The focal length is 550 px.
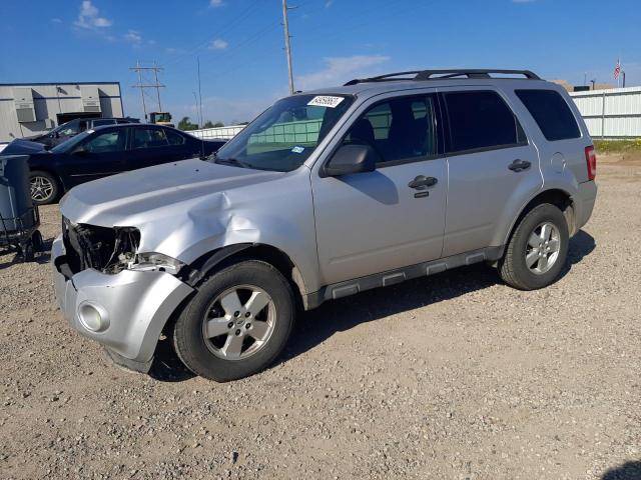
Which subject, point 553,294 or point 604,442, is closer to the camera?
point 604,442

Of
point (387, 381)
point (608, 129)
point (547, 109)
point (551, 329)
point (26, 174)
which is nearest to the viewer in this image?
point (387, 381)

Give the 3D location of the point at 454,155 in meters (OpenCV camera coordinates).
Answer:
(1.09, -0.69, 4.52)

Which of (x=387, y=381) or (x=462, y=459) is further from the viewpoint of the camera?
(x=387, y=381)

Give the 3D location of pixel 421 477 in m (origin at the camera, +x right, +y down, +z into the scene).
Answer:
(0.50, 1.19, 2.77)

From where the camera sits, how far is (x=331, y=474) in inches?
111

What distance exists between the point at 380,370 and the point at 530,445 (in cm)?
113

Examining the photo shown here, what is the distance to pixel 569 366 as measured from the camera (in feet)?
12.4

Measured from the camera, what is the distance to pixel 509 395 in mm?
3455

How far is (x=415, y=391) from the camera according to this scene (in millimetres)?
3537

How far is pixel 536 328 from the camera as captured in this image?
4.42 m

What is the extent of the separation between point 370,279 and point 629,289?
2699 millimetres

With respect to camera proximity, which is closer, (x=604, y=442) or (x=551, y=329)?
(x=604, y=442)

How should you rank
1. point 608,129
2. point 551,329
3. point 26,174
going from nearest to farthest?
point 551,329 → point 26,174 → point 608,129

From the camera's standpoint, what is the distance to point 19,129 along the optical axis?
3969cm

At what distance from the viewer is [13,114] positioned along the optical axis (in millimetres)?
39219

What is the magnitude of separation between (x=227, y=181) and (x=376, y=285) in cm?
139

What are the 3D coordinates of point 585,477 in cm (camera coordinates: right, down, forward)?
(129, 116, 271)

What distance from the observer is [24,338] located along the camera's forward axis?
4.50m

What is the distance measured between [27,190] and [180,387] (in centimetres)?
449

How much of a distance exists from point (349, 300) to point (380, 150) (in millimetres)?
1551

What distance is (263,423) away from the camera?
3.26 metres

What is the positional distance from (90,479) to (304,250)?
1856 mm
